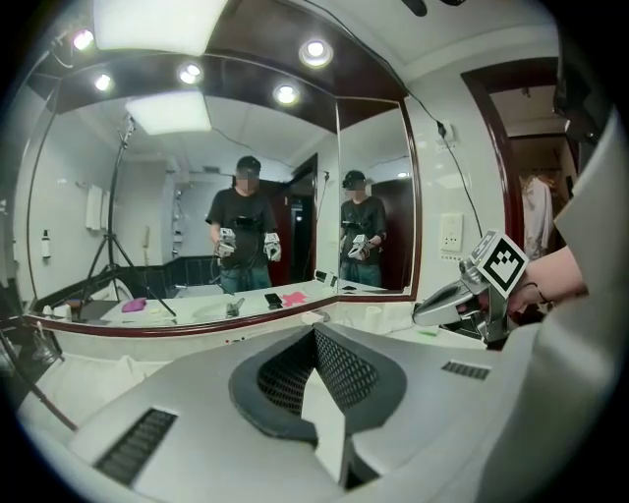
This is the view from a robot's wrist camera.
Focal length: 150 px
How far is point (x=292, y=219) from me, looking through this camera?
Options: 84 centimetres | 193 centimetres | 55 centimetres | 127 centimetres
193 centimetres

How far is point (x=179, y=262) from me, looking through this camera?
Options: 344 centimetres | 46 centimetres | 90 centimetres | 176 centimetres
176 centimetres

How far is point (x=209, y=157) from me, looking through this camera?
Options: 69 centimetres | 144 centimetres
144 centimetres

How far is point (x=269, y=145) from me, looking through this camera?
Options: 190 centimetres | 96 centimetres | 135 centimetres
135 centimetres

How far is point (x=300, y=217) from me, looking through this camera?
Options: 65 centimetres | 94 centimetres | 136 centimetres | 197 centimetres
197 centimetres

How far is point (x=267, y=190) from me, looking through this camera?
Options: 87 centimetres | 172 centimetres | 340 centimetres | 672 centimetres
172 centimetres

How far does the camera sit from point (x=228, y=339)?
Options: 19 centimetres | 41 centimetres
41 centimetres

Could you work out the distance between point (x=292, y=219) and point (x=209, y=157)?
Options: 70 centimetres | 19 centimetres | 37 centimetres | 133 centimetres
133 centimetres

